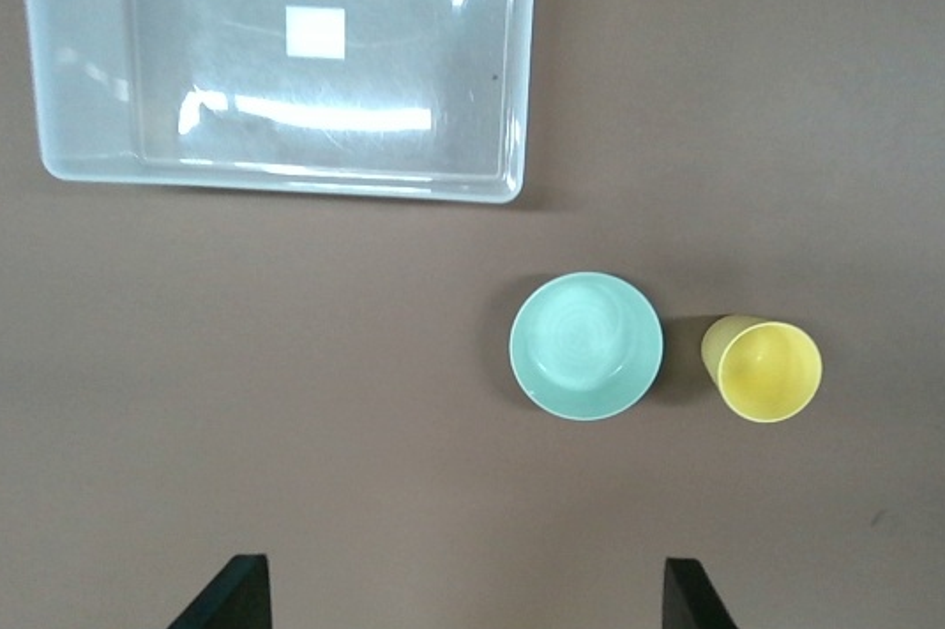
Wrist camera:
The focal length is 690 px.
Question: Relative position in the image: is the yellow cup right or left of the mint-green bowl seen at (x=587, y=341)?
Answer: Right

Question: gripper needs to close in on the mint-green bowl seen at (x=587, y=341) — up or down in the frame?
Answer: Up

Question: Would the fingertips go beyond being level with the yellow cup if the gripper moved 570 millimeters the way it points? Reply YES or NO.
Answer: YES

